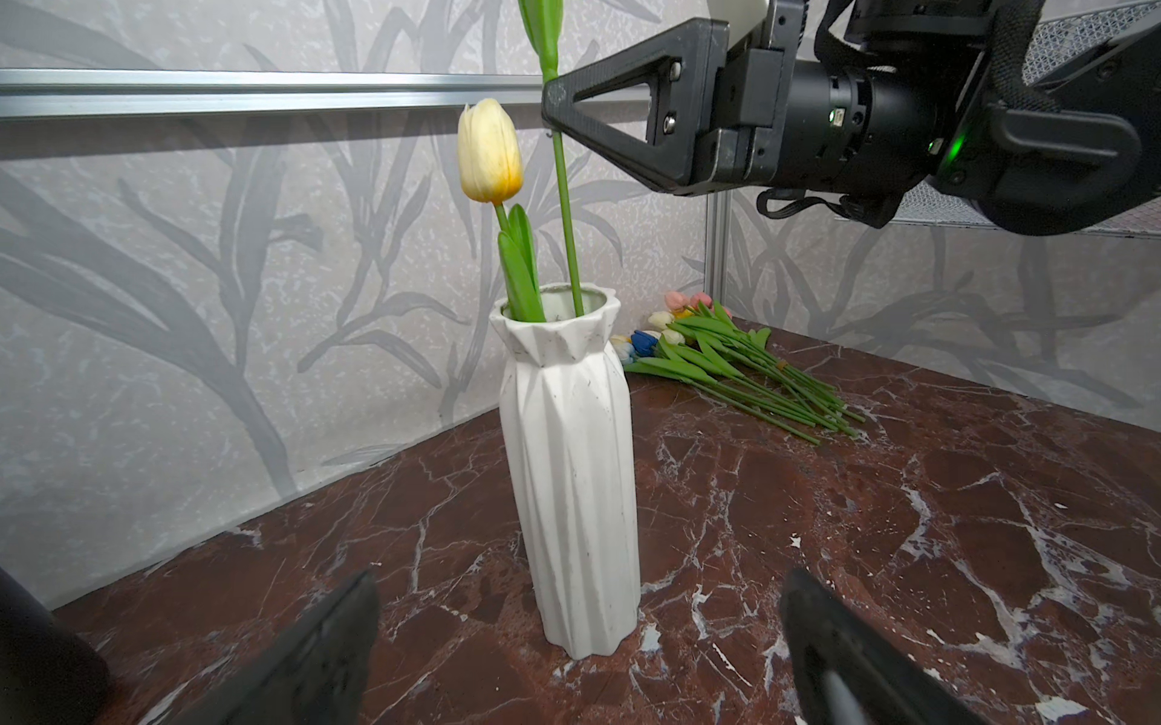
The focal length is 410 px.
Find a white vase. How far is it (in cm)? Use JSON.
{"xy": [566, 421], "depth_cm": 21.3}
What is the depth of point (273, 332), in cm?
45.7
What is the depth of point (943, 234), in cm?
57.6
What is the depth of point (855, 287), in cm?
68.2
